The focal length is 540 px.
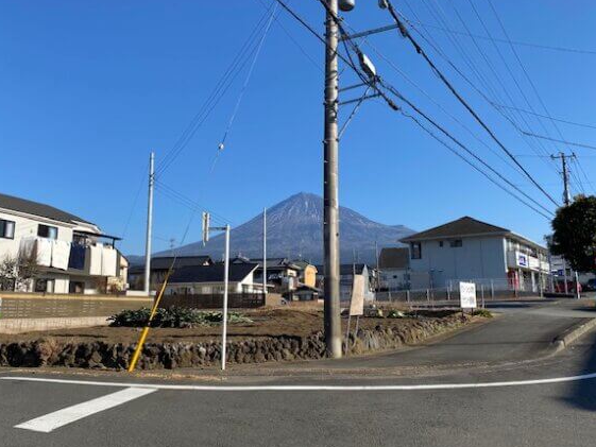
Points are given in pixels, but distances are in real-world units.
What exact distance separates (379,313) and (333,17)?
14313 mm

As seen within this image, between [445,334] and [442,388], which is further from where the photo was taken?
[445,334]

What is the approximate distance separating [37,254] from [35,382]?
1014 inches

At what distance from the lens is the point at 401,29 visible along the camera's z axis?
12136 millimetres

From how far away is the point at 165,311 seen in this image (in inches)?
751

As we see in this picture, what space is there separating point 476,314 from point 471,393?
15824mm

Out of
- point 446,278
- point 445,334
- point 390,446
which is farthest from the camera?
point 446,278

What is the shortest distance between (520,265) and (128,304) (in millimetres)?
40433

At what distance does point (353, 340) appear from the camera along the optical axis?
13.7 m

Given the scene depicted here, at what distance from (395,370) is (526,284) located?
46.6 m

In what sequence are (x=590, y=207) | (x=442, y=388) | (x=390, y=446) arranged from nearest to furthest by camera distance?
(x=390, y=446)
(x=442, y=388)
(x=590, y=207)

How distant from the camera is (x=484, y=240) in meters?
52.7

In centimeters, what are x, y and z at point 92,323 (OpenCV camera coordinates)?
(-953, 464, 2492)

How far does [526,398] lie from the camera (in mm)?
7477

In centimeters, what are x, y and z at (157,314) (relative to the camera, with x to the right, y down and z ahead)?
(-495, 323, 1894)

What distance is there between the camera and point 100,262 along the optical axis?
3792cm

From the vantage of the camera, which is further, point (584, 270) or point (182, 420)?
point (584, 270)

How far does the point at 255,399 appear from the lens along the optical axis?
7553 millimetres

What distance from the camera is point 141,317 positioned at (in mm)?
21330

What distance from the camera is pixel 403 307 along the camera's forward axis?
31.3m

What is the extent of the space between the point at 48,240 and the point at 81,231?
517cm

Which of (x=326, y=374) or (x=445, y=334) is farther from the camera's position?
(x=445, y=334)

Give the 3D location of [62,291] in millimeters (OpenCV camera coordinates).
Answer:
(-15708, 4530, 35669)
